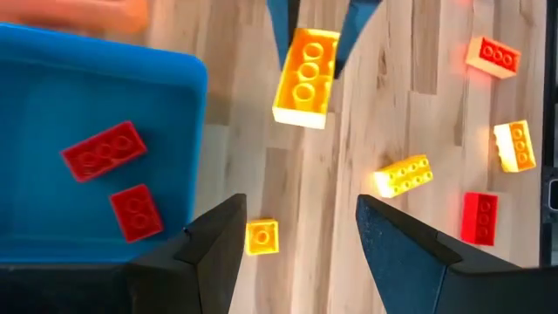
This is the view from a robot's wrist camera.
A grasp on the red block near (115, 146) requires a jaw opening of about 3.5 cm.
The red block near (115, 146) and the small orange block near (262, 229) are 16.6 cm apart.
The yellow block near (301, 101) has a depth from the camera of 17.6 cm.
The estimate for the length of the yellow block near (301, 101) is 6.7 cm.
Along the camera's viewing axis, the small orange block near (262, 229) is 29.8 cm out.
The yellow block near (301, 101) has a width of 3.2 cm.
